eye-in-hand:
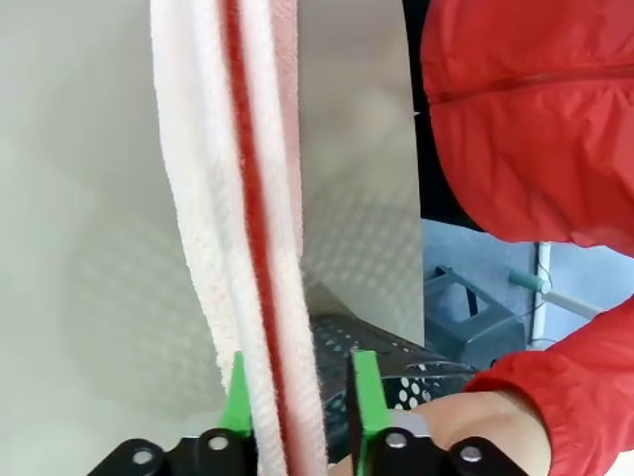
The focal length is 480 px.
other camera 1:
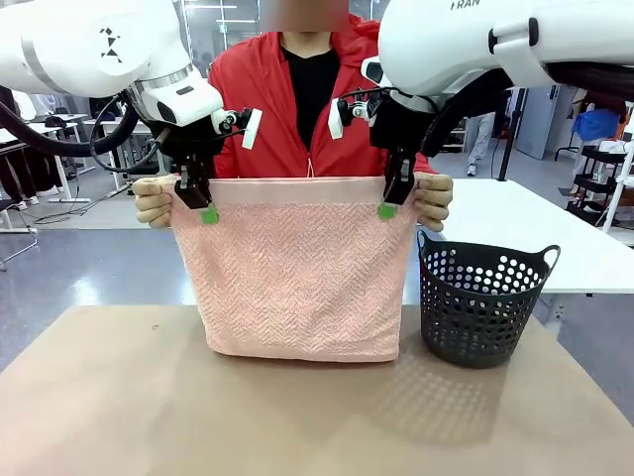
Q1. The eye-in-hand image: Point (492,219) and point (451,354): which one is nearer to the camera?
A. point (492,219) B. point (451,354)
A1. A

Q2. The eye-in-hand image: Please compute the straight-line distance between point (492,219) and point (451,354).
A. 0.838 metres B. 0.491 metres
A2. A

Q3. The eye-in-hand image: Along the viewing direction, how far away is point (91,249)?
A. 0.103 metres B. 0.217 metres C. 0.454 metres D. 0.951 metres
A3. C

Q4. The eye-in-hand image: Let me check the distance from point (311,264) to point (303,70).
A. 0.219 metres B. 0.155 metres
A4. A

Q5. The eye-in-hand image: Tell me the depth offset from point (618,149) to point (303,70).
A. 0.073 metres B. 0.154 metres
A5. B

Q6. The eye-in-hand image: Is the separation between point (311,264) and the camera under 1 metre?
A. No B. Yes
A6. B

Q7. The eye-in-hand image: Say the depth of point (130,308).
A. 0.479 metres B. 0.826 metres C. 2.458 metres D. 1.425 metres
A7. A

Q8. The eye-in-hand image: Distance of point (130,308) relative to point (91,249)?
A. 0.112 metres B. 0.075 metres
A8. B

